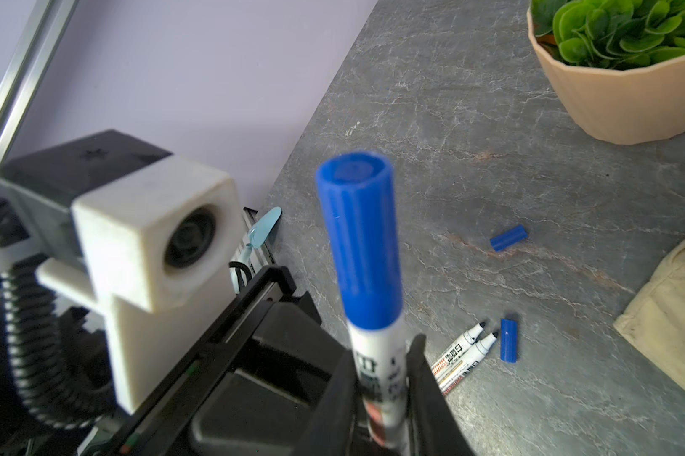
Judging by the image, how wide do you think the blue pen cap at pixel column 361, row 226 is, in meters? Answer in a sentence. The real-world width of the blue pen cap at pixel column 361, row 226 is close to 0.013 meters.
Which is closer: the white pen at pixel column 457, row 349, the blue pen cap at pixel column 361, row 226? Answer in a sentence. Comparing the white pen at pixel column 457, row 349 with the blue pen cap at pixel column 361, row 226, the nearer to the camera is the blue pen cap.
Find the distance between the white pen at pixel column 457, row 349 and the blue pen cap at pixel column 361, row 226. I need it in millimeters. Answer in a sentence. Taking depth into account, the white pen at pixel column 457, row 349 and the blue pen cap at pixel column 361, row 226 are 276 millimeters apart.
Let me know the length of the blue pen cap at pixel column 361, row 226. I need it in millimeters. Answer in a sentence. The true length of the blue pen cap at pixel column 361, row 226, not its pixel size, is 36 millimeters.
